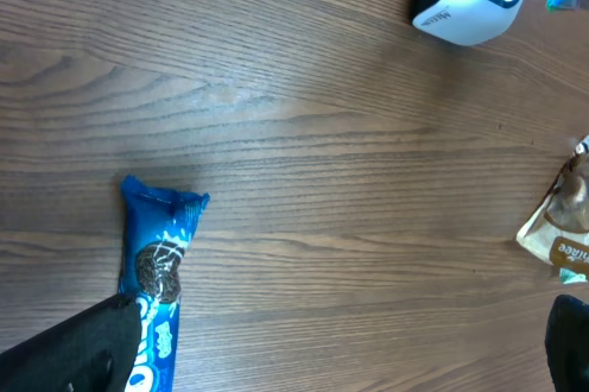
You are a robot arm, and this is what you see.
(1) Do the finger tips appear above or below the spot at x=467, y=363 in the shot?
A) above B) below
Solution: A
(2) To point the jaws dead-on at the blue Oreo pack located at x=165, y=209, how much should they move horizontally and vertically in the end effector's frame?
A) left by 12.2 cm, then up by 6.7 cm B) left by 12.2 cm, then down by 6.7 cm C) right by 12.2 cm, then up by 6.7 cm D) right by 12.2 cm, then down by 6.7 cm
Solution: B
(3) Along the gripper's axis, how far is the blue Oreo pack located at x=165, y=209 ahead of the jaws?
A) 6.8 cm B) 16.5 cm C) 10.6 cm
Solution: B
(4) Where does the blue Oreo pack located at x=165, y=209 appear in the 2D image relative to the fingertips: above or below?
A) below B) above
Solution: B
